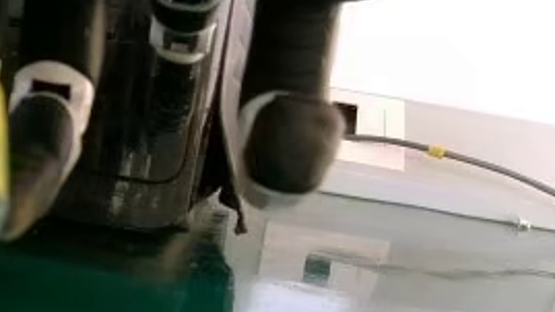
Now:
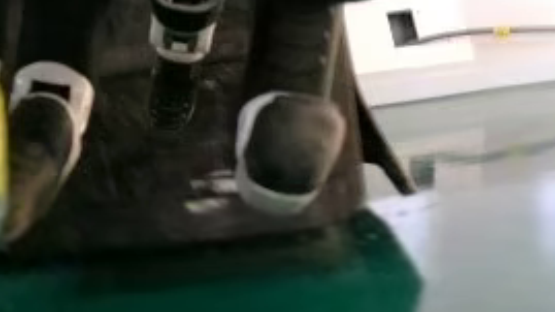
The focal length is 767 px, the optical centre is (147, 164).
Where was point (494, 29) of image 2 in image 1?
[429, 148]
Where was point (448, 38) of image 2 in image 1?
[384, 143]
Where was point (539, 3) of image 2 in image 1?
[484, 138]
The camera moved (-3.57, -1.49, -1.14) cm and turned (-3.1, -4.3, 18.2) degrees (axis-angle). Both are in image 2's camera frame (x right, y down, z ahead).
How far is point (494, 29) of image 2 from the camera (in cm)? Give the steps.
In image 1: (429, 148)
Lens distortion: too large to triangulate
Depth by eye ≈ 72.4 cm
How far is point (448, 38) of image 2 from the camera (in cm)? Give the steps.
In image 1: (384, 143)
Lens distortion: too large to triangulate
Depth by eye ≈ 73.4 cm
